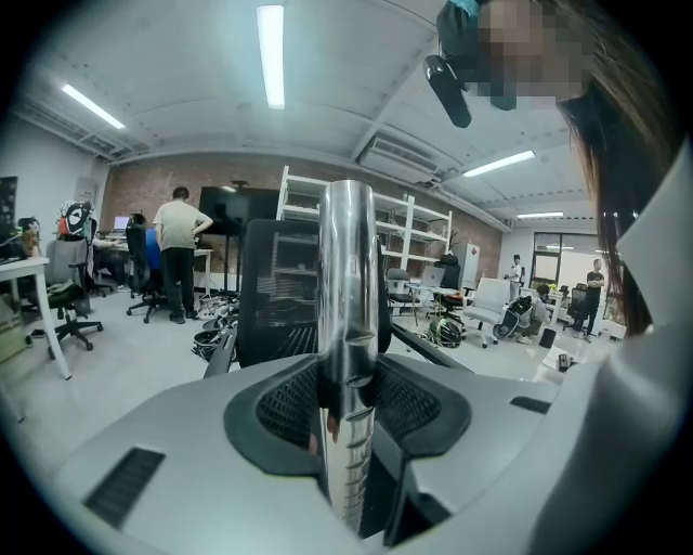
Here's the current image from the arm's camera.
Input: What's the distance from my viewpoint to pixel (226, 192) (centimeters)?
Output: 200.3 centimeters, roughly.
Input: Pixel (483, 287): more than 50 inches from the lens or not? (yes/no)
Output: yes
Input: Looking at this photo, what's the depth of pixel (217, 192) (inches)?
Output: About 76.9 inches.
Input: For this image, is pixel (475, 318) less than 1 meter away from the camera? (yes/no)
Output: no
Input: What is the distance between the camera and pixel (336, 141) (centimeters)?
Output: Around 259.0 centimeters.
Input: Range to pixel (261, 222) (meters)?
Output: Around 0.475 meters.
